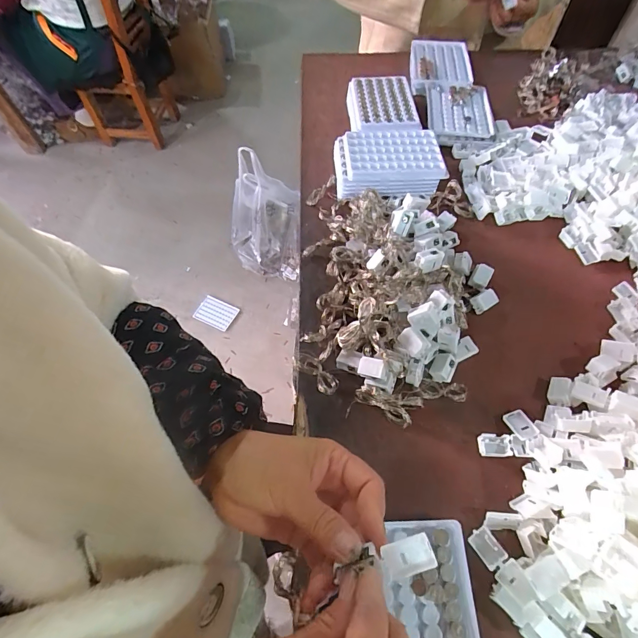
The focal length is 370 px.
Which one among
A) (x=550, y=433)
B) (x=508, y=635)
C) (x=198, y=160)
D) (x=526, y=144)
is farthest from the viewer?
(x=198, y=160)

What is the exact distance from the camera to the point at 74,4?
126.5 cm

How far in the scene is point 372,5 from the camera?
71.3 centimetres

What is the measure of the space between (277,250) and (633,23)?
117.0 centimetres

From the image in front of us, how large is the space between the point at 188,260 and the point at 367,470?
1.317 meters

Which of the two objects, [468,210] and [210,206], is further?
[210,206]

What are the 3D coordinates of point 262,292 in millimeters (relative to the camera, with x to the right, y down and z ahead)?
(-192, -90, 1289)

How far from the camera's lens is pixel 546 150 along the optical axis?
1.687 ft

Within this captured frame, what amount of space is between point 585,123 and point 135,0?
5.369 feet

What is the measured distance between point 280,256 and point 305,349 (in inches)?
37.02

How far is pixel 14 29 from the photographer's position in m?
1.400

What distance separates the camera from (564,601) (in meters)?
0.249

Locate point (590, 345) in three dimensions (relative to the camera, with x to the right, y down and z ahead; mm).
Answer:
(289, 28, 384)

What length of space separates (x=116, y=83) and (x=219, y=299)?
923mm

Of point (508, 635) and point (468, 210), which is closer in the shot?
point (508, 635)

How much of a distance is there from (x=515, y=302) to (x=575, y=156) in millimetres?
251

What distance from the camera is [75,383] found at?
19.3 cm

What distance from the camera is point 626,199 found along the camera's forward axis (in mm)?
429

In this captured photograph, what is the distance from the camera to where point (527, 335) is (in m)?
0.389

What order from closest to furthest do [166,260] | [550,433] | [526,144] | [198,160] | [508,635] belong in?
[508,635] → [550,433] → [526,144] → [166,260] → [198,160]

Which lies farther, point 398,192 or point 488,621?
point 398,192

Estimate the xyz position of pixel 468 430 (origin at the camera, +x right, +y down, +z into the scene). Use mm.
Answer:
(140, 104, 340)

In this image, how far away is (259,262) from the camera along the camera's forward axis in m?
1.268
